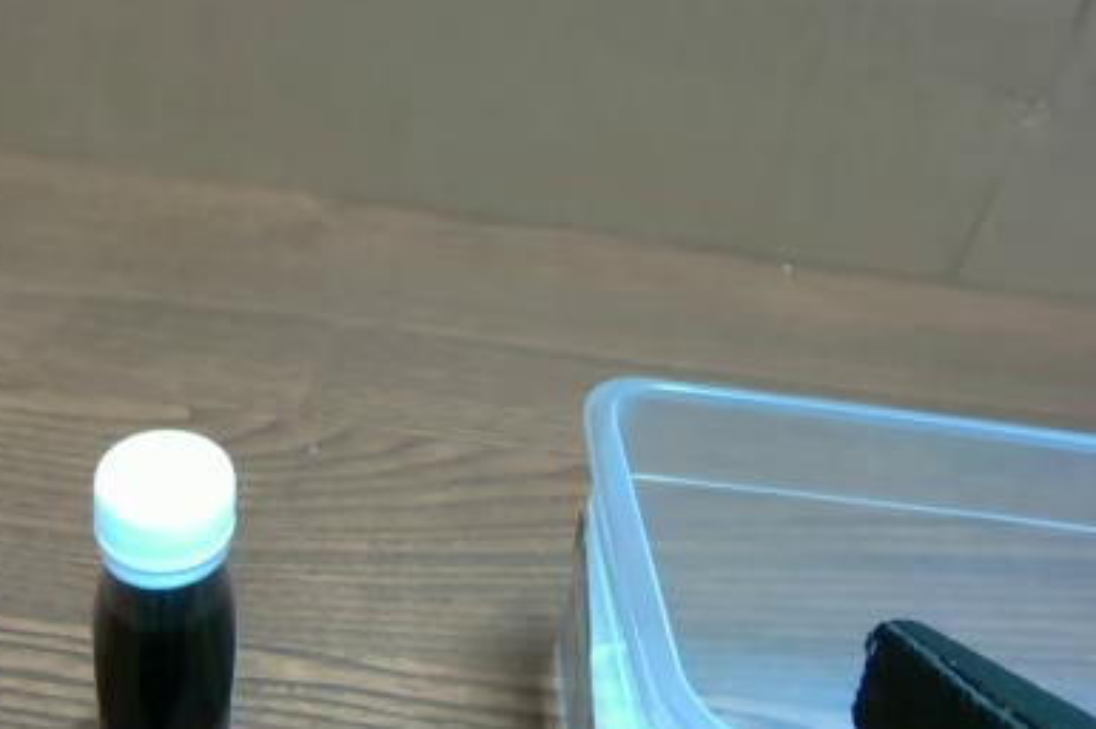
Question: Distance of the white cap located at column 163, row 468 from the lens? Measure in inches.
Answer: approx. 7.8 in

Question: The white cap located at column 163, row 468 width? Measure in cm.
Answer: approx. 2.8 cm

